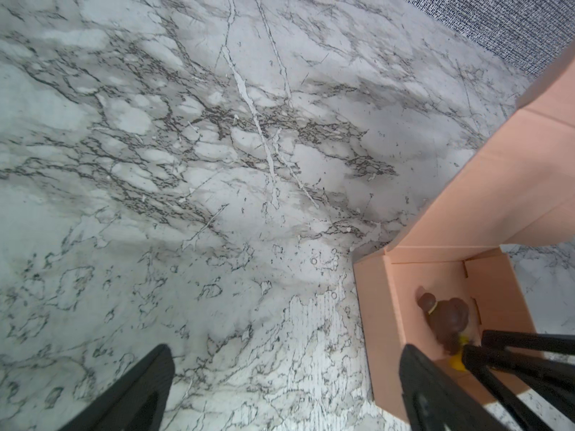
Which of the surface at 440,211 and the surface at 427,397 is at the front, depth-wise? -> The surface at 427,397.
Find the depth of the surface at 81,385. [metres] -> 0.122m.
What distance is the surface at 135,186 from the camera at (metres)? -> 0.160m.
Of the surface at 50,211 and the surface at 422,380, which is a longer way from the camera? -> The surface at 50,211.
